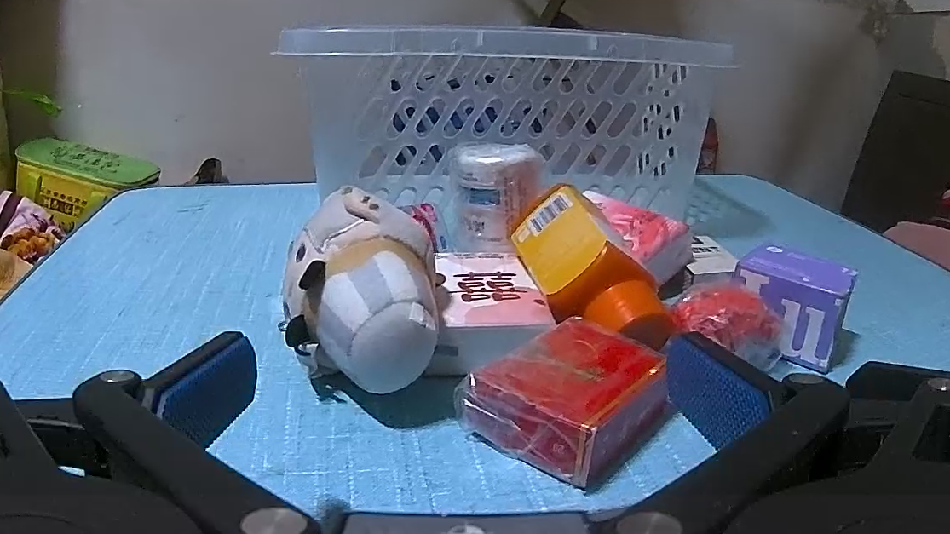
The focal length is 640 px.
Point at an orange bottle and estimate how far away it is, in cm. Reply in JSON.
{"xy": [571, 251], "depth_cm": 25.5}
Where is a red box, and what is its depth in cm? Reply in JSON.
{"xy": [571, 401], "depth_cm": 18.8}
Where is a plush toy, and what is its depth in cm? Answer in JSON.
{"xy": [358, 289], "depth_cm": 20.4}
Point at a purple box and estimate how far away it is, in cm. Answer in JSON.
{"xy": [808, 289], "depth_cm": 23.7}
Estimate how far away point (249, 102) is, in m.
1.129
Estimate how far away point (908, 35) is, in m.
1.164
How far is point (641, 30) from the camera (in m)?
1.171
